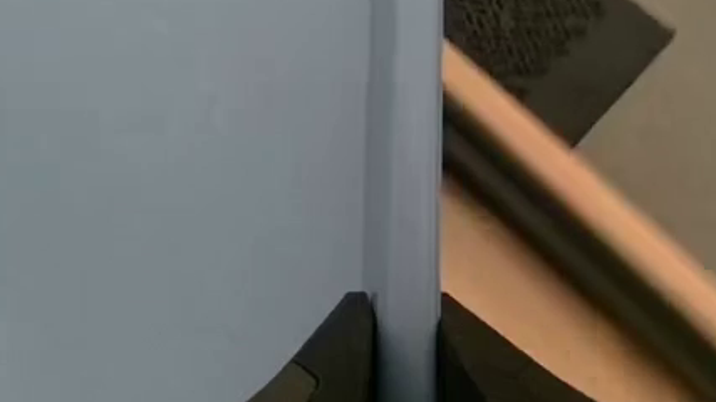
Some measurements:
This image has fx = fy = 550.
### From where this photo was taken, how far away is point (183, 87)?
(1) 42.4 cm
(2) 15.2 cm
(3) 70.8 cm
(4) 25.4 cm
(2)

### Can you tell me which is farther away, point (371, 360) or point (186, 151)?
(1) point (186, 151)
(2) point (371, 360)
(1)

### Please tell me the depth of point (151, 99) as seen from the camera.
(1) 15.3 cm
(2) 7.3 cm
(1)

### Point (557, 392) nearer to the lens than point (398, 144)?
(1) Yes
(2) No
(1)

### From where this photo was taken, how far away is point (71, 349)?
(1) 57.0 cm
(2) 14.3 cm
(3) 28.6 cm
(2)

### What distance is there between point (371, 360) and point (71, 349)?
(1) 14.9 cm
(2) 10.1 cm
(2)

